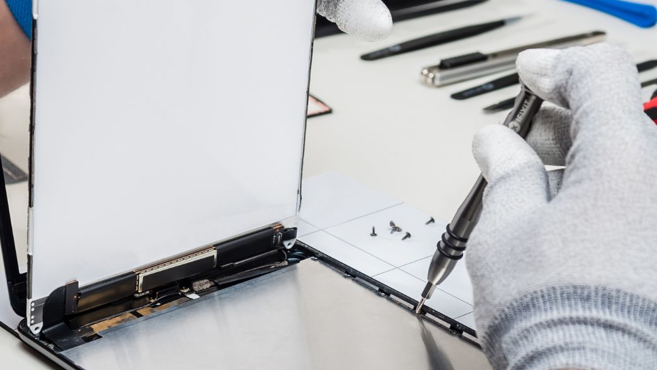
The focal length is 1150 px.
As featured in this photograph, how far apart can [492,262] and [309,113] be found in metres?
0.47

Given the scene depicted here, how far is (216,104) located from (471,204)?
163 millimetres

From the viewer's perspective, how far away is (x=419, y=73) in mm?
1094

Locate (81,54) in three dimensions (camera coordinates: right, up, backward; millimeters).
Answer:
(-130, 69, -618)

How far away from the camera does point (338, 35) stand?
46.7 inches

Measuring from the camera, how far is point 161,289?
0.73m

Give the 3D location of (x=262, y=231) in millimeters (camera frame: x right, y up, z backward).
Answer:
(-42, -30, -754)

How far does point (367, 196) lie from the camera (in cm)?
87

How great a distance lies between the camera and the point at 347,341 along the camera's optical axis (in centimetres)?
67

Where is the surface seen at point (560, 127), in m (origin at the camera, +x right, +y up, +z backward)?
(0.13, 0.03, -0.66)

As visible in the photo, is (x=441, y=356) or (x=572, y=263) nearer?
(x=572, y=263)

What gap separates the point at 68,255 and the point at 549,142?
0.93 ft

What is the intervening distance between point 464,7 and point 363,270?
55cm

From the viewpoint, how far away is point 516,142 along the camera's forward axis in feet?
2.06

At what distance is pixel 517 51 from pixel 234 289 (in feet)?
1.62

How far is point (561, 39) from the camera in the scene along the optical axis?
1.13 metres

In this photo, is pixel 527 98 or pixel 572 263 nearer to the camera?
pixel 572 263

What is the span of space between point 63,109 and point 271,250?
0.19 meters

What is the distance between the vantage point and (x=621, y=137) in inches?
22.8

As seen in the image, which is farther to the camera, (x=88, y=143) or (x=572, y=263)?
(x=88, y=143)

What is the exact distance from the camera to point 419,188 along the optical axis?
2.91 feet
